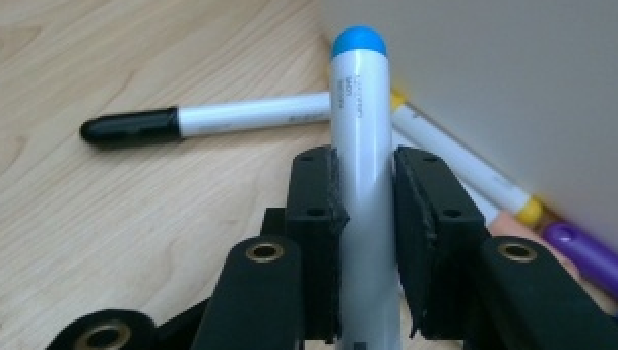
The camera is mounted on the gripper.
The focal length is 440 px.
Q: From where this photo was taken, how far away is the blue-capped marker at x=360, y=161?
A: 0.111 m
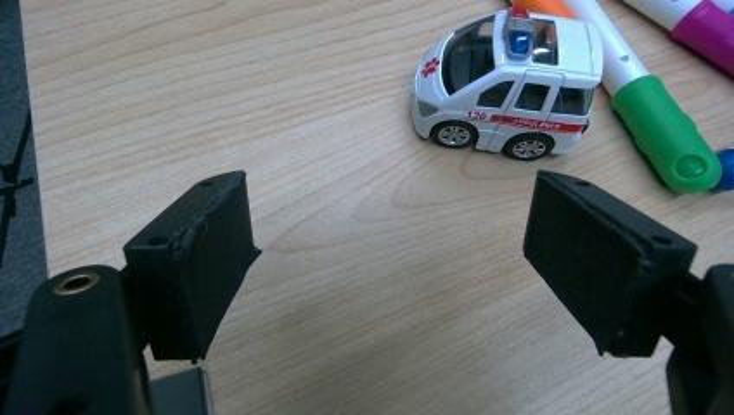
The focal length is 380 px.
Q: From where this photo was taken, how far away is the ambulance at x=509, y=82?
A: 0.120 m
